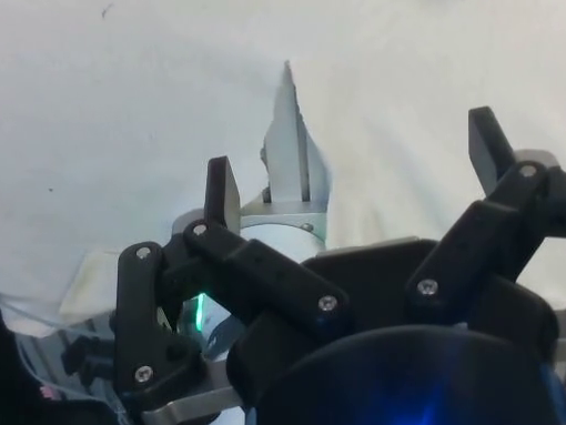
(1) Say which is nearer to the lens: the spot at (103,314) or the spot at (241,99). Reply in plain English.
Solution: It's the spot at (241,99).
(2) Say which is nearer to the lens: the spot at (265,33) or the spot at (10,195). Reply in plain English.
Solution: It's the spot at (265,33).
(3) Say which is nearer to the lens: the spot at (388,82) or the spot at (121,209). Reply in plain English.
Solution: It's the spot at (388,82).
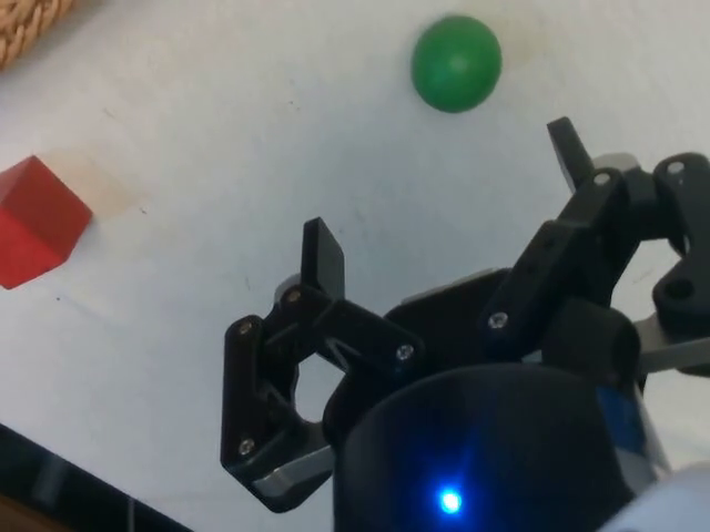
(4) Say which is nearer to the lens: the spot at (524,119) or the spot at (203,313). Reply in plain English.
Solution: It's the spot at (524,119).
